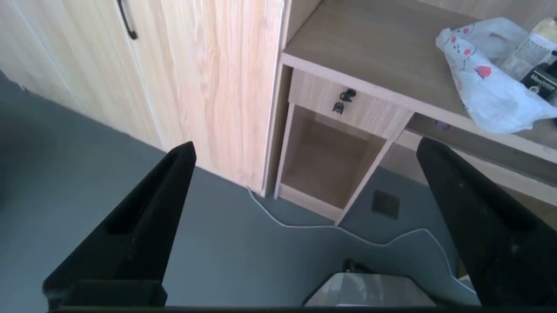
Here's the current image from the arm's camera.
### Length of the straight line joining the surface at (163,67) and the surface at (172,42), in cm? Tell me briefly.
Close to 11.1 centimeters.

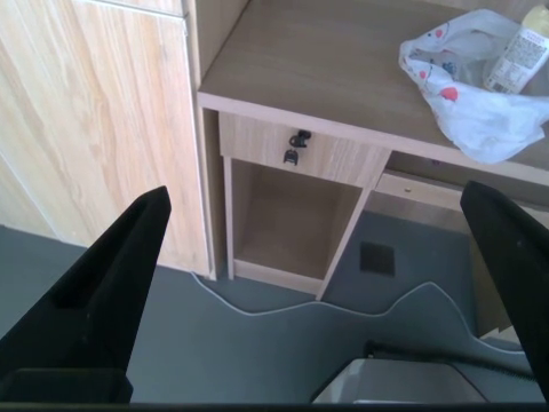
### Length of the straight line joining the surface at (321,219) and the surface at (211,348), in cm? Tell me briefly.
Close to 50.1 centimeters.

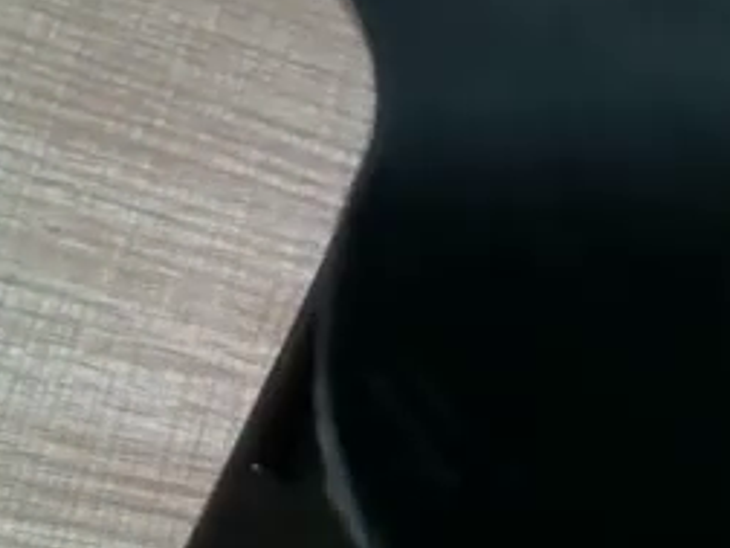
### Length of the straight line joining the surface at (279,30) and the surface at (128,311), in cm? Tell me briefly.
Close to 5.3 centimeters.

